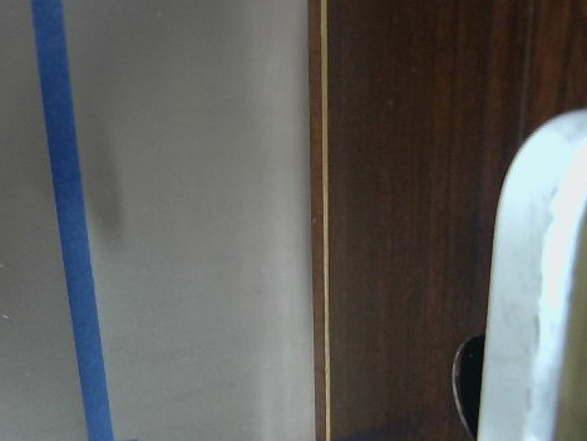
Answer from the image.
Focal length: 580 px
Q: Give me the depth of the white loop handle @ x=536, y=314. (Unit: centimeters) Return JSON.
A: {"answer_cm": 11.7}
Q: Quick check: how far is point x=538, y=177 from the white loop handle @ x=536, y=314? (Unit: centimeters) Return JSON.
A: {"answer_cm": 2.7}
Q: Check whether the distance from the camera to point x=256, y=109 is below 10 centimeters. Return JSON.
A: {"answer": false}
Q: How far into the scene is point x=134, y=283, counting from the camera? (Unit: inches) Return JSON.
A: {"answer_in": 9.1}
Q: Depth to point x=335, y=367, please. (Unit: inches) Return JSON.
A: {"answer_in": 10.2}
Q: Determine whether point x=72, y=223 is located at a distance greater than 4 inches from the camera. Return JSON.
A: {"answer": true}
